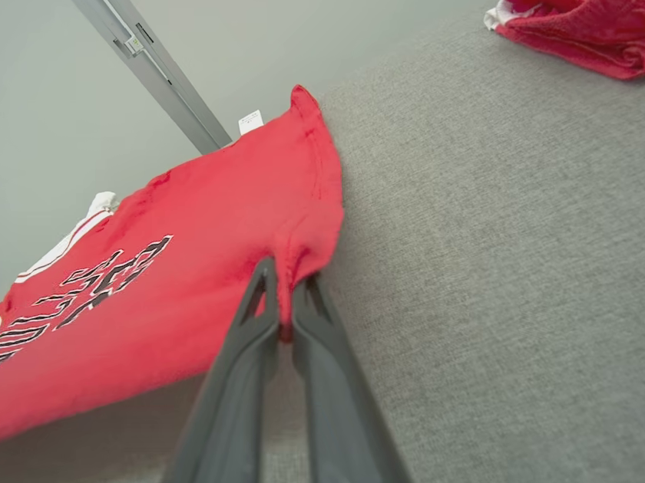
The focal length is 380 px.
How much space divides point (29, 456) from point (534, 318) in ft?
1.004

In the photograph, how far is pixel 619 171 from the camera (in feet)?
0.574

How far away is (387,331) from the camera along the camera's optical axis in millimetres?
174

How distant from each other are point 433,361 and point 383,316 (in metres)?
0.030

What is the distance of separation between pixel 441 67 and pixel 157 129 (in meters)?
0.582

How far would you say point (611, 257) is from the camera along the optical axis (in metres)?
0.155

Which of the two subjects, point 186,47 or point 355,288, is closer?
point 355,288

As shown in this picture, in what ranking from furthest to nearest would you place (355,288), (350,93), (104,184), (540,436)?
(104,184)
(350,93)
(355,288)
(540,436)

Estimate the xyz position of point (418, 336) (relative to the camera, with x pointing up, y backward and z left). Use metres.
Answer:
(-0.040, -0.167, -0.040)

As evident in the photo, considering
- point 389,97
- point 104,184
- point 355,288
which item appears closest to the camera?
point 355,288

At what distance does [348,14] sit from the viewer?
0.617 metres

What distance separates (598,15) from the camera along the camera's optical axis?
0.633 ft

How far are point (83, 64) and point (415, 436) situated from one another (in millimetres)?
746

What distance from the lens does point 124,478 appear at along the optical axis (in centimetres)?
18.6

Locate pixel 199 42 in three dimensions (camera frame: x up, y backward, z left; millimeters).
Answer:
(336, -609, 206)

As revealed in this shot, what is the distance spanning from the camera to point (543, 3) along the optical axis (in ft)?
0.807

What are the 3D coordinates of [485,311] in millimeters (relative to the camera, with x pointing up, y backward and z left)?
(-28, -162, -65)

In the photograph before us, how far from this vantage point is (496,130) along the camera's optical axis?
22.2 cm

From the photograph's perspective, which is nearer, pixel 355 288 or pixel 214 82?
pixel 355 288

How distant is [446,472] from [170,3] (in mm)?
690

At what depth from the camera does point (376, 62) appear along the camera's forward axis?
37.2 cm

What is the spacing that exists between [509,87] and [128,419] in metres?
0.302

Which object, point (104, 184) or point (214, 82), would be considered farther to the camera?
point (104, 184)
